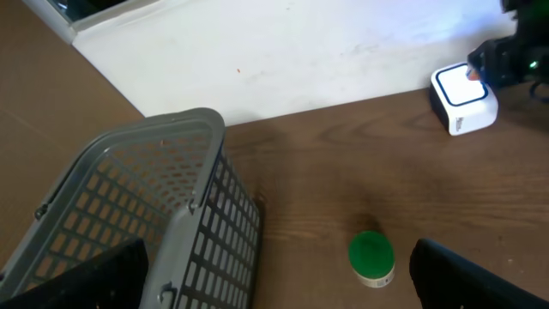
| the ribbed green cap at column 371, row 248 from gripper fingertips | 37 centimetres |
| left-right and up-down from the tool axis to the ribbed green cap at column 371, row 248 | right: 14 centimetres / down: 24 centimetres |
